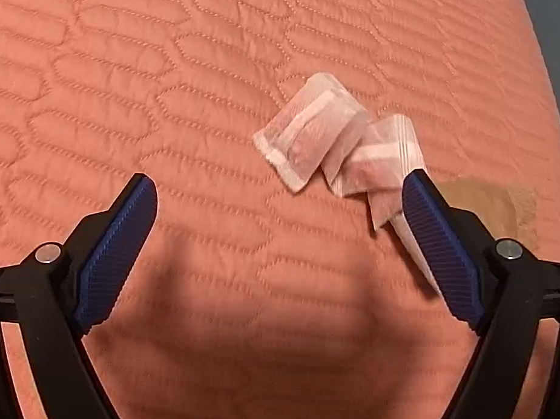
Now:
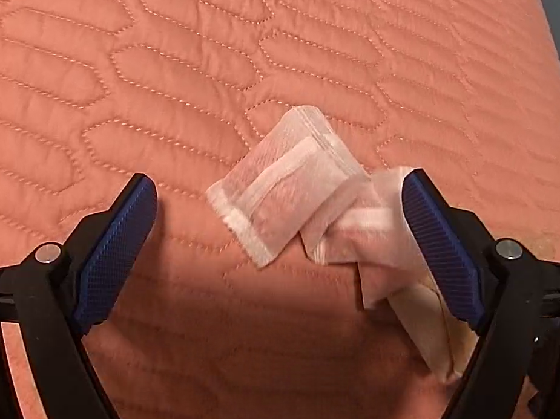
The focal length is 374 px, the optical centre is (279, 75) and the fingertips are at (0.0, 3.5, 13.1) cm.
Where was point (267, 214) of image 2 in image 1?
[299, 147]
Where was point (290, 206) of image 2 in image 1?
[316, 139]
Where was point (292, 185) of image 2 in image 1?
[318, 122]
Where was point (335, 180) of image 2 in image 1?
[348, 115]
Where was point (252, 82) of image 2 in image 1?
[281, 62]
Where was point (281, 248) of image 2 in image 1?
[310, 176]
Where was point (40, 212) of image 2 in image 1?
[123, 155]
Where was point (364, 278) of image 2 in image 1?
[373, 206]
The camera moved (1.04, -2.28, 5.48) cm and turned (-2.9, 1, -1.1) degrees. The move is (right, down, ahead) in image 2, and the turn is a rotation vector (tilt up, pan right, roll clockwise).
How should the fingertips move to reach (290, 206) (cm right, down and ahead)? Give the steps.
In image 1: (316, 139)
Lens distortion: small
Corrected for the turn = (316, 139) rotated by (2.9, -1, 1.1) degrees = (308, 120)
Shift in y = 120 - 206 = -86 px
Pixels from centre = 120 - 75 = 45 px
Depth = (focal length * move down - pixels from centre * move ahead) / shift = (374 * (-2.28) - 45 * 5.48) / (-86) = (-852.72 - 246.6) / (-86) = -1099.32 / (-86) = 12.8 cm
Right of the camera: about 0.4 cm
Down from the camera: about 4.7 cm
From the fingertips = (right, down, depth) - fingertips = (0.4, 4.7, 12.8) - (0.0, 3.5, 13.1) = (0.4, 1.2, -0.3) cm
If I closed now, would that point be between the fingertips? maybe
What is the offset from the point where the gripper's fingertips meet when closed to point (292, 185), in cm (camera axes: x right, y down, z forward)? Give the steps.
In image 1: (318, 122)
Lens distortion: small
Corrected for the turn = (318, 122) rotated by (2.9, -1, 1.1) degrees = (311, 103)
Shift in y = 103 - 185 = -82 px
Pixels from centre = 103 - 75 = 28 px
Depth = (focal length * move down - pixels from centre * move ahead) / shift = (374 * (-2.28) - 28 * 5.48) / (-82) = (-852.72 - 153.44) / (-82) = -1006.16 / (-82) = 12.3 cm
Right of the camera = (x - centre x) * depth / focal length = (292 - 279) * 12.3 / 374 = 0.4 cm
Down from the camera = (y - centre y) * depth / focal length = (185 - 75) * 12.3 / 374 = 3.6 cm
From the fingertips = (right, down, depth) - fingertips = (0.4, 3.6, 12.3) - (0.0, 3.5, 13.1) = (0.4, 0.1, -0.8) cm
If I closed now, would that point be between the fingertips? yes
